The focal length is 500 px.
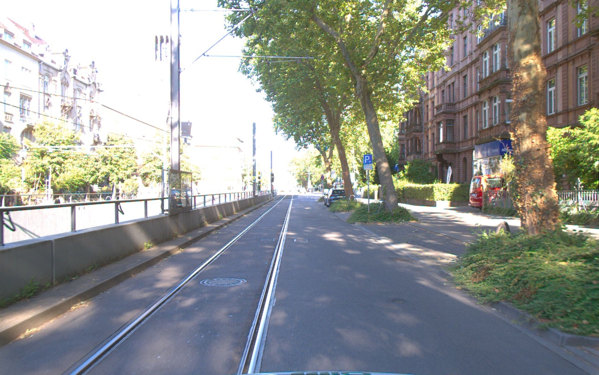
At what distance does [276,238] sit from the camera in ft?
49.6

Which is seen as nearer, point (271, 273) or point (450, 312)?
point (450, 312)

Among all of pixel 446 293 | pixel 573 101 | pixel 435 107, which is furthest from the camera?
pixel 435 107

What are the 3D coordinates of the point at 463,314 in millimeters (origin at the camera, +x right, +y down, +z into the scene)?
(1995, 1550, 6331)

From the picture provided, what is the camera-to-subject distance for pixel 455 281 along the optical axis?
8229mm

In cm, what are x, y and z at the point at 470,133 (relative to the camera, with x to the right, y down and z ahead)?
(1524, -448, 4625)

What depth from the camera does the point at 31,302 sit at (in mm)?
6113

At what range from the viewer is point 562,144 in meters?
20.9

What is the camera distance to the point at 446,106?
5028cm

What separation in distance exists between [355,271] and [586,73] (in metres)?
25.2

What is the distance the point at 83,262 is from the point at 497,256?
6.56m

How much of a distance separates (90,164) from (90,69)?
2182cm

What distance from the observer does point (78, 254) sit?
25.8 ft

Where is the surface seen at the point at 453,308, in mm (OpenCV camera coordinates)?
(1933, 1535, 6525)

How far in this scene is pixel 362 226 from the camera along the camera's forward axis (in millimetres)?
20519

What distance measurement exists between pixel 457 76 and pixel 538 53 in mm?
43673

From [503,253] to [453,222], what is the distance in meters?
12.7

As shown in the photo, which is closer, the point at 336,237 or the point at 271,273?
the point at 271,273

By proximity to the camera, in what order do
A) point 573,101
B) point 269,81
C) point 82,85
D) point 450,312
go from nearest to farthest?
point 450,312
point 573,101
point 269,81
point 82,85

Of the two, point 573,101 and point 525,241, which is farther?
point 573,101

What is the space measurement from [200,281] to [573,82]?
28.3m

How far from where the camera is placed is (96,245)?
861 centimetres

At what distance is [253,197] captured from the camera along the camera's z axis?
4119cm
